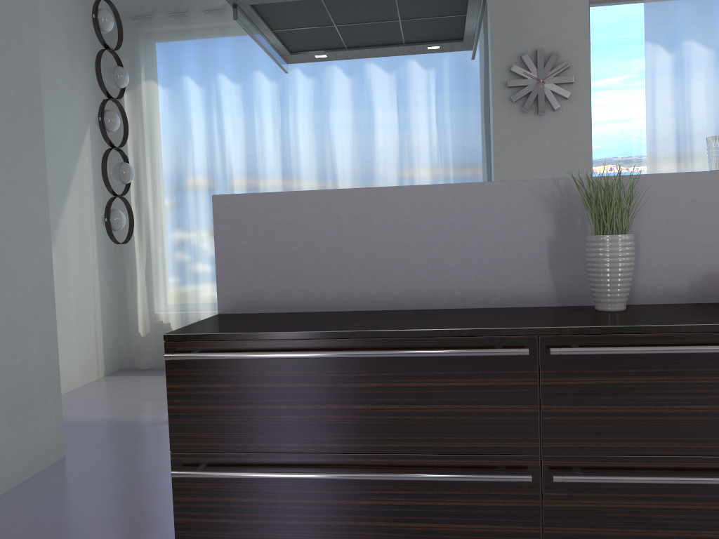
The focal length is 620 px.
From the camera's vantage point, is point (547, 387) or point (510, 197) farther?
point (510, 197)

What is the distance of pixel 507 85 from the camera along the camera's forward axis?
193 inches

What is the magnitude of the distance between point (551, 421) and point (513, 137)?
3591mm

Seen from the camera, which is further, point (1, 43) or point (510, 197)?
point (1, 43)

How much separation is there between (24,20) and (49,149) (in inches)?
68.5

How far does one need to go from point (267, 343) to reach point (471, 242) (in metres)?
0.83

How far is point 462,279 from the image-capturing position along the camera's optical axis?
87.5 inches

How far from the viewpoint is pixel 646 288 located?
2144mm

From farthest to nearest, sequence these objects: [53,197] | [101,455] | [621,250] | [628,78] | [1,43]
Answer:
1. [628,78]
2. [53,197]
3. [101,455]
4. [1,43]
5. [621,250]

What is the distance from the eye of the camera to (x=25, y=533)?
246cm

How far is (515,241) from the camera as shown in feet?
7.19

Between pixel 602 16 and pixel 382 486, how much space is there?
183 inches

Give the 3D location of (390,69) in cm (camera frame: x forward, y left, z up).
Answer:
(508, -25, 163)

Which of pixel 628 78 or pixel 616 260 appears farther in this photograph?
pixel 628 78

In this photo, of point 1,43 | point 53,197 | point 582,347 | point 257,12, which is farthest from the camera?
point 53,197

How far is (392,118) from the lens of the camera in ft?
16.8

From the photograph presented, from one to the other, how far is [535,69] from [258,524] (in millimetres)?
4128

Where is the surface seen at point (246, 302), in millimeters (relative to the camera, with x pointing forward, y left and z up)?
(2326, 421, -122)

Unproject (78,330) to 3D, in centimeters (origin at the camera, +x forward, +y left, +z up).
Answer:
(500, 226, -49)

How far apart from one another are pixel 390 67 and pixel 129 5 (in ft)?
7.81

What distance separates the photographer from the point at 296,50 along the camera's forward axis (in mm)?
3041

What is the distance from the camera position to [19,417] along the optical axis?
9.85ft

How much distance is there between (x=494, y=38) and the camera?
16.1 ft
